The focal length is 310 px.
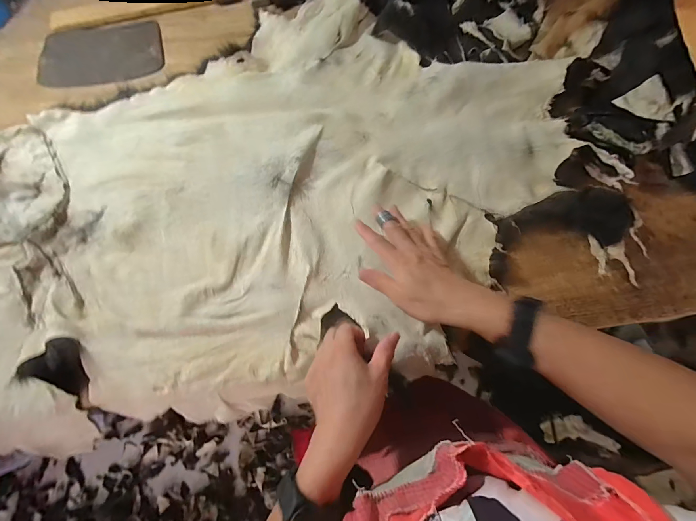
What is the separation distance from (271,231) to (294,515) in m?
0.32

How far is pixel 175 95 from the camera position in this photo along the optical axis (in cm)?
52.0

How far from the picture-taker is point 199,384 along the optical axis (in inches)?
15.44

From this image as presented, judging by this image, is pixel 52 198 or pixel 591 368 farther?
pixel 52 198

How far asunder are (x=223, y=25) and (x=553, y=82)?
57.5 centimetres

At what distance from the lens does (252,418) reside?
4.233 ft

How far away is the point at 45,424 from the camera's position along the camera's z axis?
402 mm

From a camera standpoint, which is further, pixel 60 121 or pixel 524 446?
pixel 60 121

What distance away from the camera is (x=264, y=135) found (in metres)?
0.49

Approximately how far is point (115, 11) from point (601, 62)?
0.86m

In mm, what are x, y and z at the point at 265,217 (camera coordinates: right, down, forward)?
(-120, -62, 452)

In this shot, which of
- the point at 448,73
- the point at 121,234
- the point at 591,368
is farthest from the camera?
the point at 448,73

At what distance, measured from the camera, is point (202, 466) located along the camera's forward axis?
122.0 cm

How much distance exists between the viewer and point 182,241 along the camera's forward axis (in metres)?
0.45

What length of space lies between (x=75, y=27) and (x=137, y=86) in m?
0.20

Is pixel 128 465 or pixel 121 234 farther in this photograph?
pixel 128 465

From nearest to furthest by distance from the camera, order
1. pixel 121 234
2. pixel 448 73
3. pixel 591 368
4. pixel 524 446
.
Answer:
1. pixel 591 368
2. pixel 524 446
3. pixel 121 234
4. pixel 448 73

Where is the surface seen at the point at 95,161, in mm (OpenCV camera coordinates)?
(-395, -154, 487)

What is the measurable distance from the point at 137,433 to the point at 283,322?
4.331ft

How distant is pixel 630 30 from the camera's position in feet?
1.53

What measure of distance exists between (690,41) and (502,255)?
40.6cm

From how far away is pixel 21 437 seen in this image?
1.364 feet

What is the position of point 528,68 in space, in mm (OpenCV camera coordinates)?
(275, -294, 476)
